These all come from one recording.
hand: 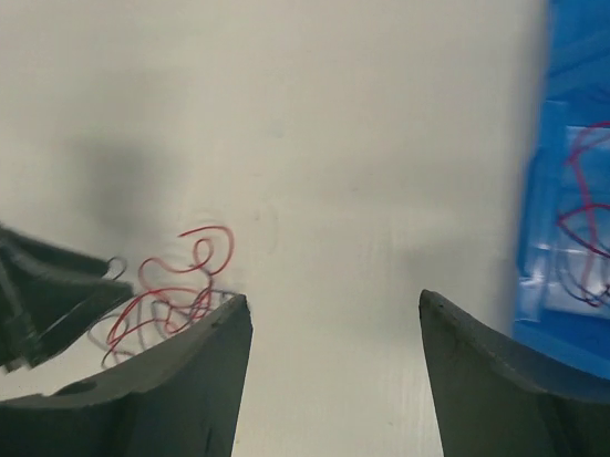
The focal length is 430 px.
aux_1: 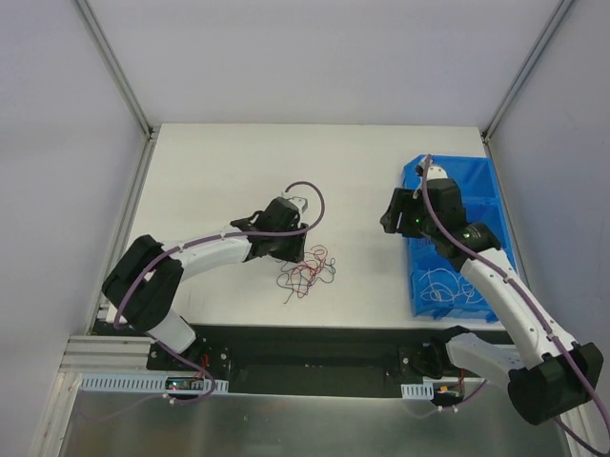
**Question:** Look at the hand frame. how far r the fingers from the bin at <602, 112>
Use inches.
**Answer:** roughly 8.2 inches

